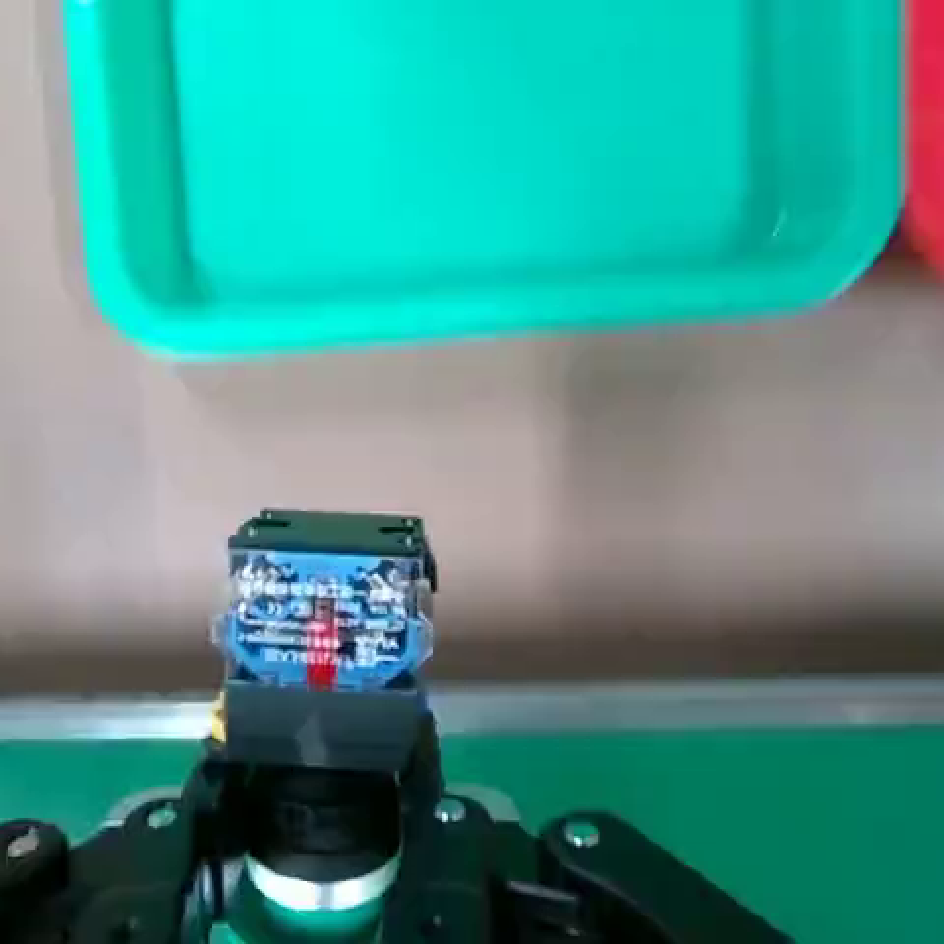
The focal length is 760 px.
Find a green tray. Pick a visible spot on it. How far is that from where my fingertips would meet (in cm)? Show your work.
Where the fingertips would meet: pixel (330, 742), depth ≈ 15.6 cm
Green tray: pixel (311, 176), depth ≈ 28.1 cm
Ahead = object depth − fingertip depth = 28.1 − 15.6 = 12.5 cm
Right of the fingertips ≈ -1.4 cm
Down from the fingertips ≈ -16.6 cm
Total distance = √(ahead² + right² + down²) = √(12.5² + (-1.4)² + (-16.6)²) = 20.8 cm
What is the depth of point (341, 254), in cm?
28.2
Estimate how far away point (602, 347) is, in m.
0.274
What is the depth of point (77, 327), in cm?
30.0
